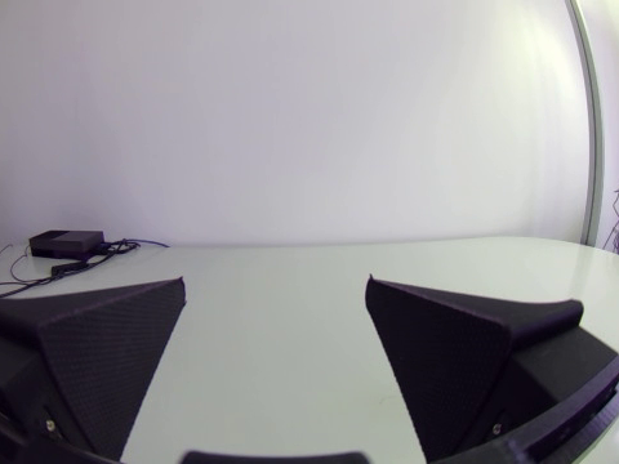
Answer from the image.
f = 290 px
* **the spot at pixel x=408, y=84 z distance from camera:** 72.0 cm
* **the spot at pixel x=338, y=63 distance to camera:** 68.6 cm
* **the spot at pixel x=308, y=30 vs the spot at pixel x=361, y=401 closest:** the spot at pixel x=361, y=401
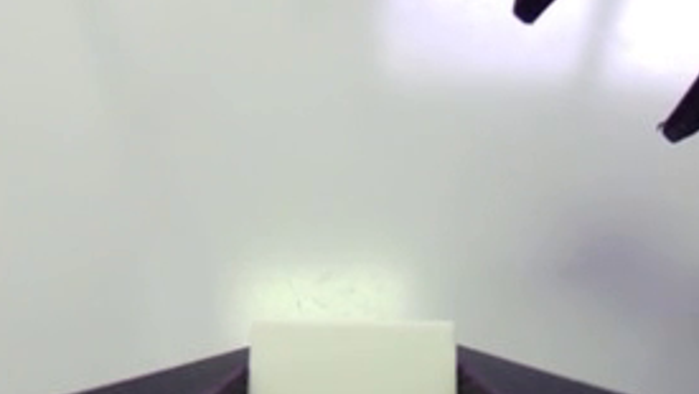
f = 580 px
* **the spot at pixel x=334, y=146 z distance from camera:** 29.9 cm
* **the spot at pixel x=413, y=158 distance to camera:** 29.4 cm
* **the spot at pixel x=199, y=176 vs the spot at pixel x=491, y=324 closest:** the spot at pixel x=491, y=324
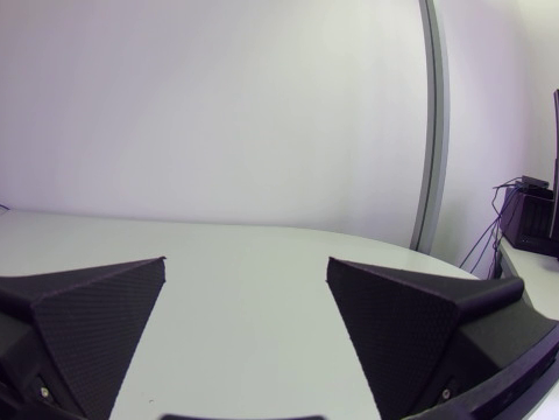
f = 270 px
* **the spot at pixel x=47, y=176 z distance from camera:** 64.4 cm
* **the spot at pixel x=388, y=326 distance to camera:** 7.2 cm
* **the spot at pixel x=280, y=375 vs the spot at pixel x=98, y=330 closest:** the spot at pixel x=98, y=330
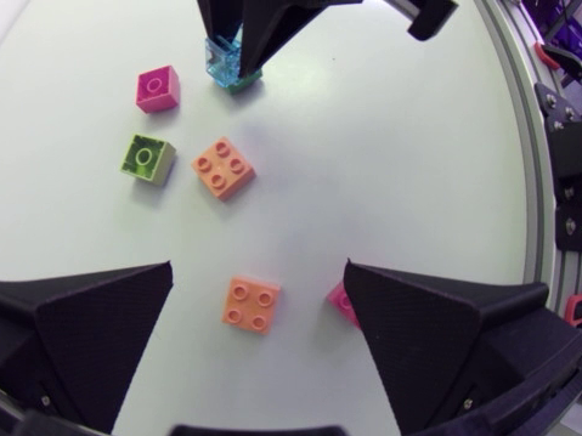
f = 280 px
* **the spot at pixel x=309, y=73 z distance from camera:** 20.4 cm
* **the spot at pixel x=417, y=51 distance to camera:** 20.9 cm
